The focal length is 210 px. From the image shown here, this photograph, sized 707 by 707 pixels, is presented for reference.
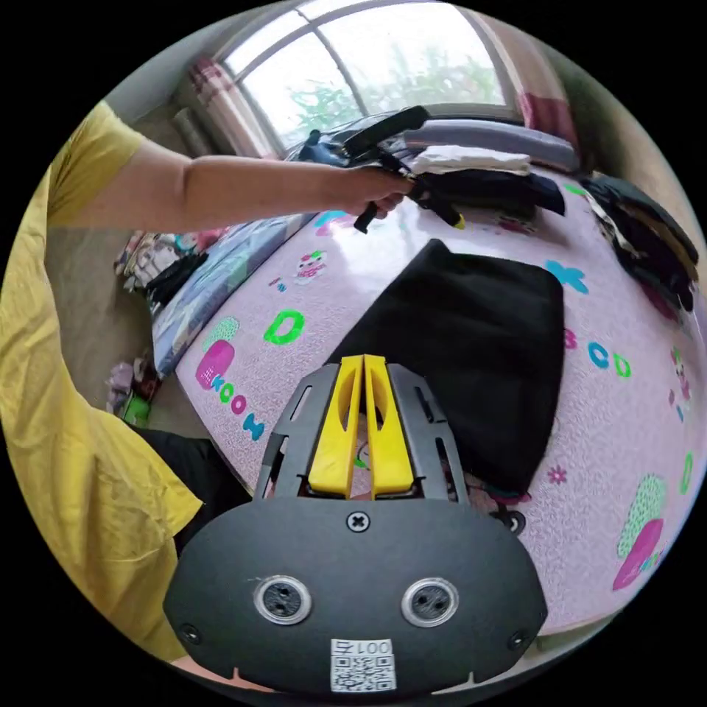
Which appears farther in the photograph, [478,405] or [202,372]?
[202,372]

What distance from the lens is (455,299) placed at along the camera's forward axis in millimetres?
261

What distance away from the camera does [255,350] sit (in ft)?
1.328

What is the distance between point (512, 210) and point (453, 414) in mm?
560

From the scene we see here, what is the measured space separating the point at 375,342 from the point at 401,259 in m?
0.230

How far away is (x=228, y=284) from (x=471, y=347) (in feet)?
2.210

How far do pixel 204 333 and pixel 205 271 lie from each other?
423mm

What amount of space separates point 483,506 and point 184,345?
77.3 centimetres

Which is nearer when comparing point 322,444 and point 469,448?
point 322,444

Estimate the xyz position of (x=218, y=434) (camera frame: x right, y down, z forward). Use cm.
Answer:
(-25.8, 14.0, 32.8)

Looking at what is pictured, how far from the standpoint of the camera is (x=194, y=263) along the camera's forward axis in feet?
2.675

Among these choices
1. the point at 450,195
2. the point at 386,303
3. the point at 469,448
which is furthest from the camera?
the point at 450,195

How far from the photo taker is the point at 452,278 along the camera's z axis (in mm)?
276

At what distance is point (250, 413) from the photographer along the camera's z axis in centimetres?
32.6

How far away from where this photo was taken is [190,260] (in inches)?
31.30

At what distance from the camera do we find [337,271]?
1.464 ft

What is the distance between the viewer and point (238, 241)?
753mm

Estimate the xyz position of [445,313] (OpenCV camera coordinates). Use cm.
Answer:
(12.1, -6.4, 25.9)

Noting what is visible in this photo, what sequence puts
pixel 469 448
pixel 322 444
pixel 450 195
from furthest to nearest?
1. pixel 450 195
2. pixel 469 448
3. pixel 322 444

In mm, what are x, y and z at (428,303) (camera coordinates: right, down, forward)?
(103, -81, 275)

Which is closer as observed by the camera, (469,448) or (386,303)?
(469,448)

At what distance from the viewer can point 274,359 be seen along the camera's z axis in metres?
0.373
